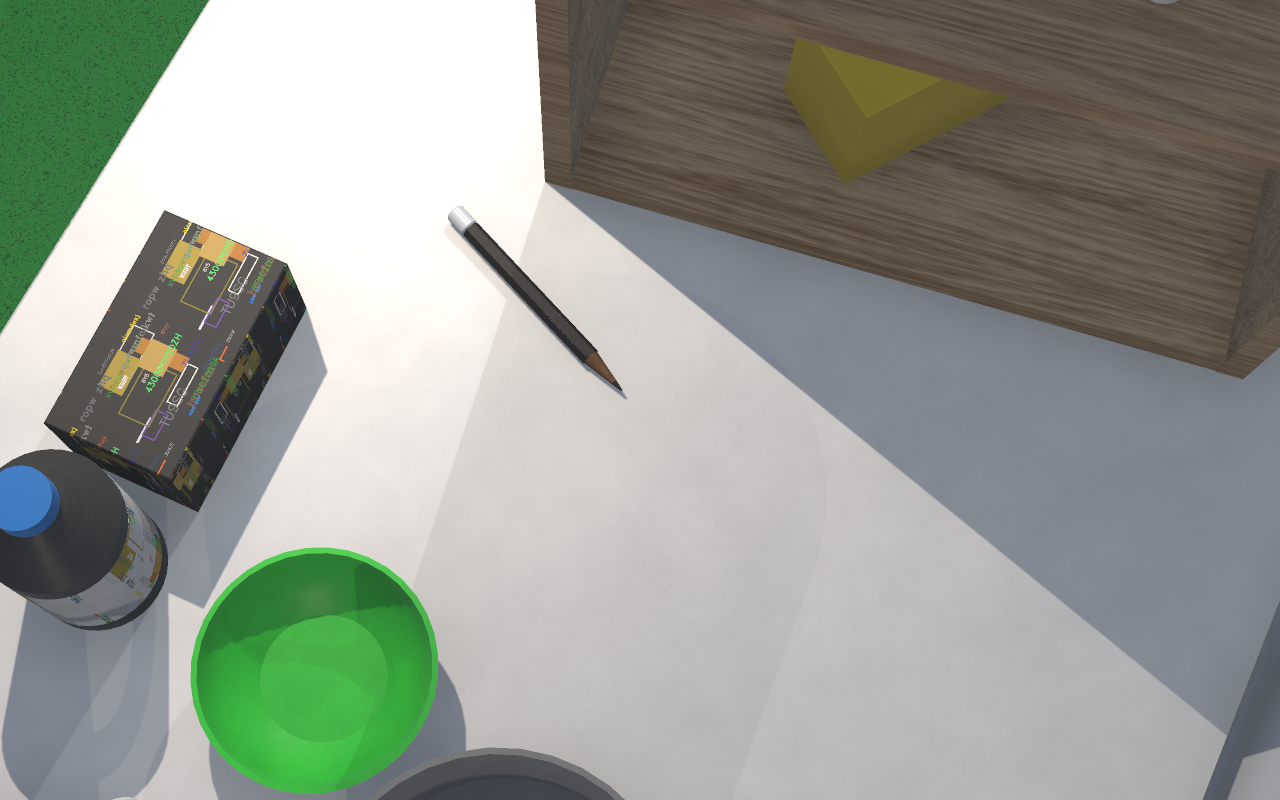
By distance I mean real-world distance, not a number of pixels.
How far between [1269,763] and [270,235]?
0.591m

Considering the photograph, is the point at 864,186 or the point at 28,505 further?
the point at 864,186

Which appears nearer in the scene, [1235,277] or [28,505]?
[28,505]

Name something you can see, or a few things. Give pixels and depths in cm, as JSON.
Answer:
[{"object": "pencil", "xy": [530, 292], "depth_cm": 100.0}, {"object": "box", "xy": [179, 360], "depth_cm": 92.1}]

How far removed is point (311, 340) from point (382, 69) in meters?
0.165

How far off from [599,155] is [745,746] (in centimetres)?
33.0

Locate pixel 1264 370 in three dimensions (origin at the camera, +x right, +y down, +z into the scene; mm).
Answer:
(342, -16, 1009)

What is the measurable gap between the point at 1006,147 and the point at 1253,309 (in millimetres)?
162

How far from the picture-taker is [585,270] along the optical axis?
1015 millimetres

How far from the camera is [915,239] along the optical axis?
1.009m

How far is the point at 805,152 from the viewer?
1023mm

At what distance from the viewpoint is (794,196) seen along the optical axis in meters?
1.015

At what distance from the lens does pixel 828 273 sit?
40.11 inches

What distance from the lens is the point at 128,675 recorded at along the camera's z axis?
3.100 feet

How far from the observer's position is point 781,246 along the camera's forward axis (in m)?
1.020

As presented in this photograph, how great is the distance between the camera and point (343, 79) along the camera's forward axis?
1.044 meters

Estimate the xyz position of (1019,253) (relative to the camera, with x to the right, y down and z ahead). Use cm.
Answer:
(20.8, -8.0, 100.9)
